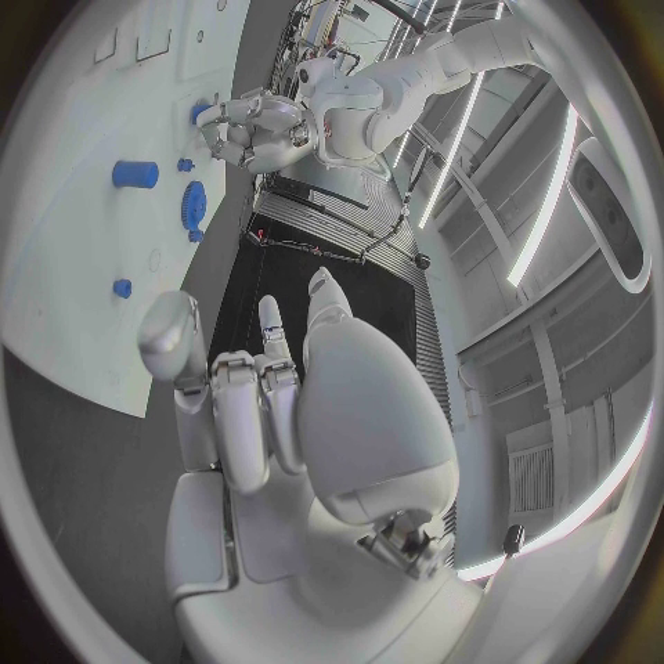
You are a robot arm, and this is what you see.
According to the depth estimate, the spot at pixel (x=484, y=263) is 88.9 inches from the camera.
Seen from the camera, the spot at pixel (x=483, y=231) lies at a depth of 86.1 inches.
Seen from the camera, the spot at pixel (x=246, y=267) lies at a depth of 37.0 inches.
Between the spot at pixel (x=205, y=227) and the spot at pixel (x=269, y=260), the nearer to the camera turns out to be the spot at pixel (x=205, y=227).
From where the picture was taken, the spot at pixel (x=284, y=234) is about 38.9 inches away.
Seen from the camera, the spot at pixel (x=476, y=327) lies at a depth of 85.8 inches.
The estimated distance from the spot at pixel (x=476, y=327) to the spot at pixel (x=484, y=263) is 35.1 inches.
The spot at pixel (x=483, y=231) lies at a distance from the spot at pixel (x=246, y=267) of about 131.6 inches.
